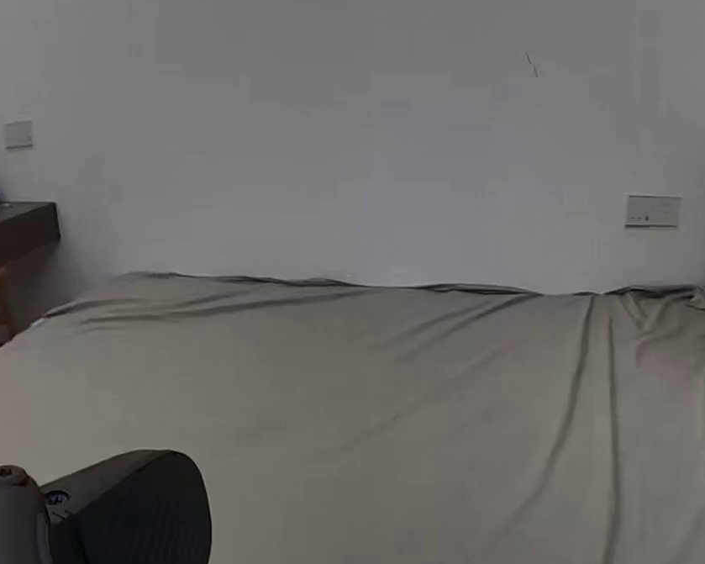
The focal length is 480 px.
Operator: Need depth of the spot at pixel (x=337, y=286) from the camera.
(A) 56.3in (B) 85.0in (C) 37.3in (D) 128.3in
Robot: (A)
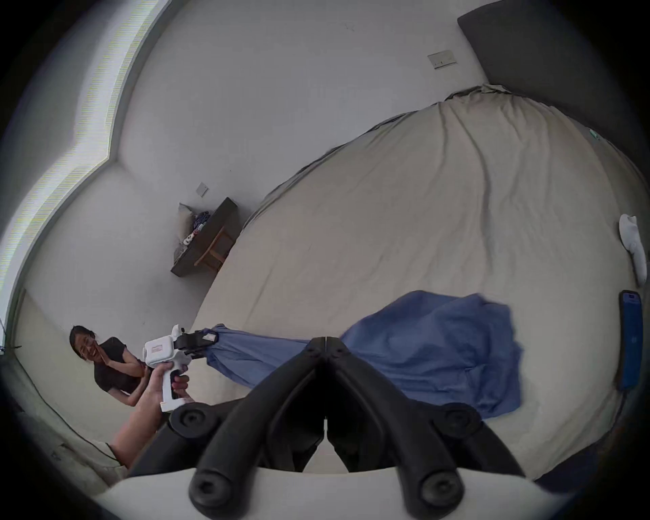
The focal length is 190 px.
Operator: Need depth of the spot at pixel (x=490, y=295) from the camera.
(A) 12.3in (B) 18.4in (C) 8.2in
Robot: (C)
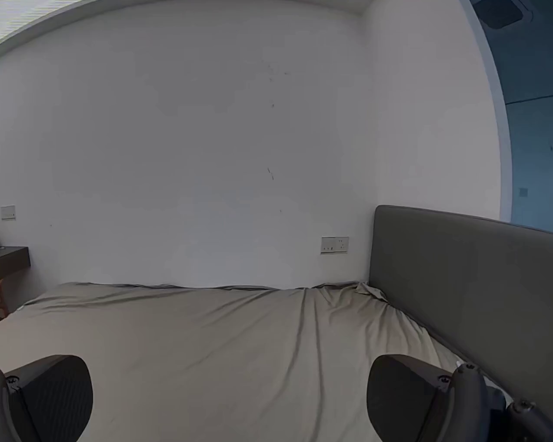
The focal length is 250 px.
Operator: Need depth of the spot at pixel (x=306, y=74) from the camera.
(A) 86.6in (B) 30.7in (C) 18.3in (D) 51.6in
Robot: (D)
